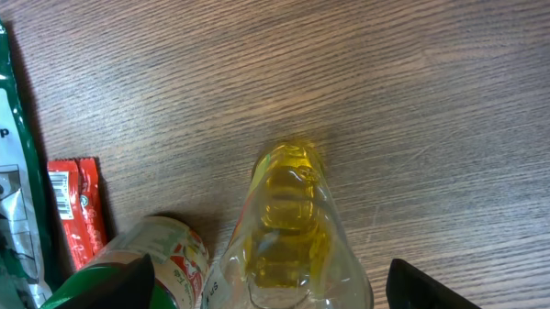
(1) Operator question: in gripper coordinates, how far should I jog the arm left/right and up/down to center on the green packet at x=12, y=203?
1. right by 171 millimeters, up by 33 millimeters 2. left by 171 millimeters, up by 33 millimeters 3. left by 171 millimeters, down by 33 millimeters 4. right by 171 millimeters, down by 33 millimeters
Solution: 3
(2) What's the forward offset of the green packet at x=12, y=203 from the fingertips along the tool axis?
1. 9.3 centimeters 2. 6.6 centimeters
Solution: 1
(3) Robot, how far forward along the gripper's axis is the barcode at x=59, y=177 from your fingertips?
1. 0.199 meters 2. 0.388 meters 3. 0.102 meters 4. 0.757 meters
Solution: 3
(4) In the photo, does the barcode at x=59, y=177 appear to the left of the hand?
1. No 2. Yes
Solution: 2
